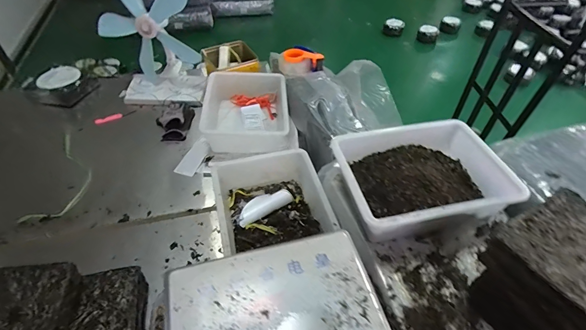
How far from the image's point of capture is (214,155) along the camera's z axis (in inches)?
43.05

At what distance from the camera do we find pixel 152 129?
1.227 metres

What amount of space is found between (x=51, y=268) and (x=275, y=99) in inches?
34.91

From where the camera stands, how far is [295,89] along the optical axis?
1.182 meters

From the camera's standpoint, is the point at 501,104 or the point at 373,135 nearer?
the point at 373,135

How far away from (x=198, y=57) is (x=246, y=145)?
2.099 feet

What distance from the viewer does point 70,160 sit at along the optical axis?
1.082 meters

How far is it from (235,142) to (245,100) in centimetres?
25.1

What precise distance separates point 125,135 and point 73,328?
2.425 ft

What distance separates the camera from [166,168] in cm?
108.6

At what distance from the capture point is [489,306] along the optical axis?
1.958ft

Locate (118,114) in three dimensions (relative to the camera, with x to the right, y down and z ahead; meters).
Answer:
(-0.650, -0.187, 1.263)

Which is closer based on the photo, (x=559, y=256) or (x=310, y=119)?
(x=559, y=256)

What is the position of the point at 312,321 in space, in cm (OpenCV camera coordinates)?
(3.0, 23.9, 50.4)

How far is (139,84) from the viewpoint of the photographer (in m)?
1.343

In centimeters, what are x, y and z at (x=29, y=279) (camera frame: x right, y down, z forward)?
(-51.9, 22.6, 66.6)

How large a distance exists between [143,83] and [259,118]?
1.654 ft

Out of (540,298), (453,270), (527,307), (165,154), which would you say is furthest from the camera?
(165,154)

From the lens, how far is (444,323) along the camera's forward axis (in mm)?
602

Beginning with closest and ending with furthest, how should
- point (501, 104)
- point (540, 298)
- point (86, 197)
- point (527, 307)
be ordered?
point (540, 298), point (527, 307), point (86, 197), point (501, 104)

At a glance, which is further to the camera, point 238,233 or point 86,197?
point 86,197

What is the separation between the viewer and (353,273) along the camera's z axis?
56.0 cm

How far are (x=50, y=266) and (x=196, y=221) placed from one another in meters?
0.336
